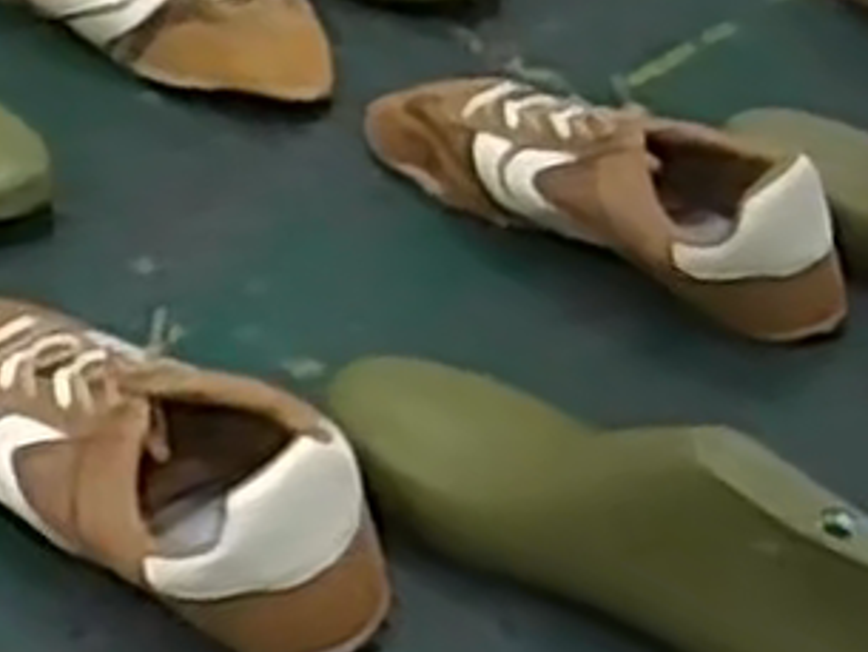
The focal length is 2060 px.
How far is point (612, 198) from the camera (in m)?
0.982
